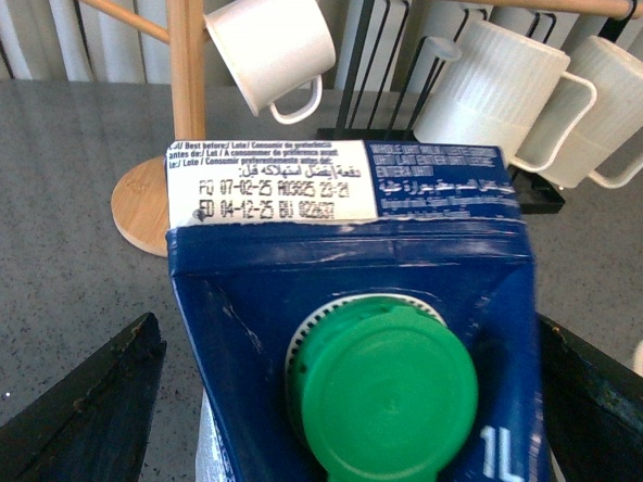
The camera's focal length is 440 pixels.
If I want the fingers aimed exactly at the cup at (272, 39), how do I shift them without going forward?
Needs 2.2 centimeters left and 3.8 centimeters up to point at the cup at (272, 39).

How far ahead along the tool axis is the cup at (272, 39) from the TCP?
Around 20.5 centimeters to go.

